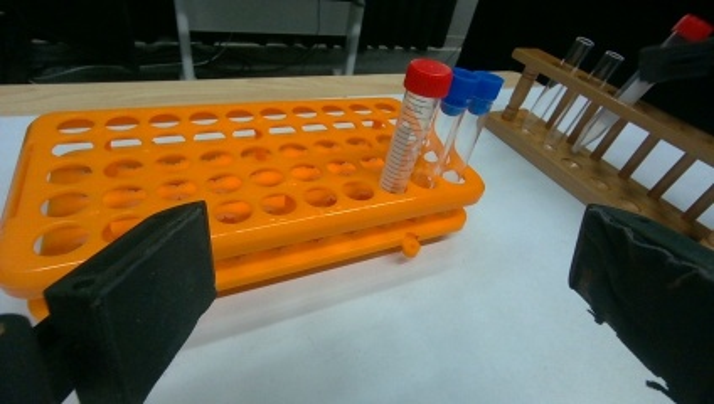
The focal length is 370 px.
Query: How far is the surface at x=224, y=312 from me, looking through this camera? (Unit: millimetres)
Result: 188
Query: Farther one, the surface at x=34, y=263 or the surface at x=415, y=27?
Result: surface at x=415, y=27
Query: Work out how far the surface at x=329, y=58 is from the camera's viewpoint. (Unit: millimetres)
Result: 2133
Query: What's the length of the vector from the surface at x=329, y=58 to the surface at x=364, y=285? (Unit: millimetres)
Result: 2122
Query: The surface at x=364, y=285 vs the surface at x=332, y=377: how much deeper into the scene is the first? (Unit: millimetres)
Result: 44
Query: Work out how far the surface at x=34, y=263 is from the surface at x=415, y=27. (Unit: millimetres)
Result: 2572
